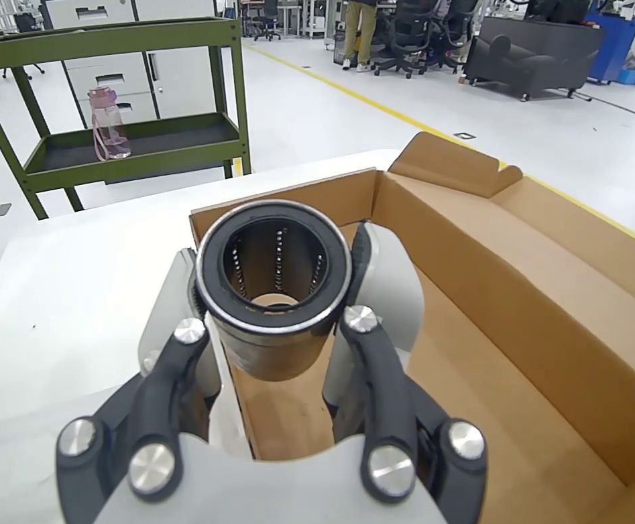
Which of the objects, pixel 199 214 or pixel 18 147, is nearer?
pixel 199 214

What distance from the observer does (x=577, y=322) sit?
0.685ft

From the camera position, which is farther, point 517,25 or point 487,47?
point 487,47

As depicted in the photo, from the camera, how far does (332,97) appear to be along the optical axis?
2926mm

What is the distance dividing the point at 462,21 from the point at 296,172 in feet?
14.021

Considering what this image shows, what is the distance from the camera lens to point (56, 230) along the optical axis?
0.383 meters

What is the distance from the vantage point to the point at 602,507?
18.9 cm

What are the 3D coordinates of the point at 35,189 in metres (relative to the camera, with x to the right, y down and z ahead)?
(-0.786, -0.198, 0.795)

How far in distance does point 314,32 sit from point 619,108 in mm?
4507

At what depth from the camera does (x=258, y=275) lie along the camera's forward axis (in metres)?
0.134

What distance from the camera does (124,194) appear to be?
5.280 ft

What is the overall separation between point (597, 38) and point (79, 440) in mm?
4156

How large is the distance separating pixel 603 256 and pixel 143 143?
1.238m

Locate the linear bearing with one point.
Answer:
(272, 283)

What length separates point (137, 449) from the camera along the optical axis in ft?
0.195

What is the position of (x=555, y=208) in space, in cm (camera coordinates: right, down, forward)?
(29.9, -6.7, 41.7)

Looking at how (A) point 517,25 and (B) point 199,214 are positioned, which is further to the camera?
(A) point 517,25

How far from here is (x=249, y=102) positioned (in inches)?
111.19
